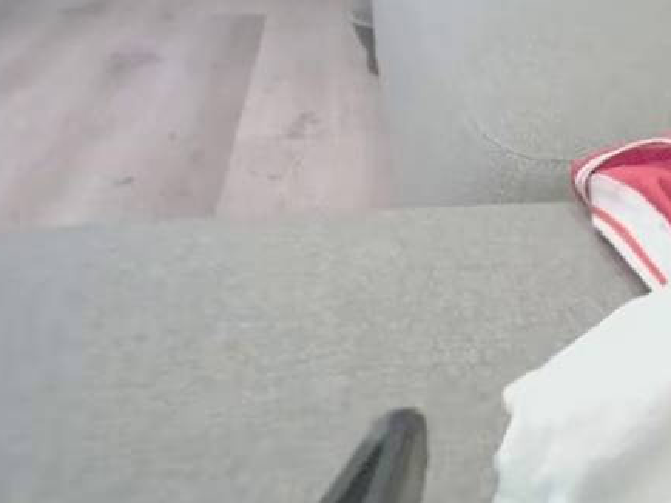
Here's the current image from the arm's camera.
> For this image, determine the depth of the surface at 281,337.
Maybe 0.265m.
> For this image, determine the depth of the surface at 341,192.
Maybe 1.263m.
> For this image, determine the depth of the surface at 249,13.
Maybe 2.276m.
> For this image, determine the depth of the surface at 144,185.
Maybe 1.329m.
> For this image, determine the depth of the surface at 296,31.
Maybe 2.108m.
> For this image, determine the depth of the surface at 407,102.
Maybe 0.807m.
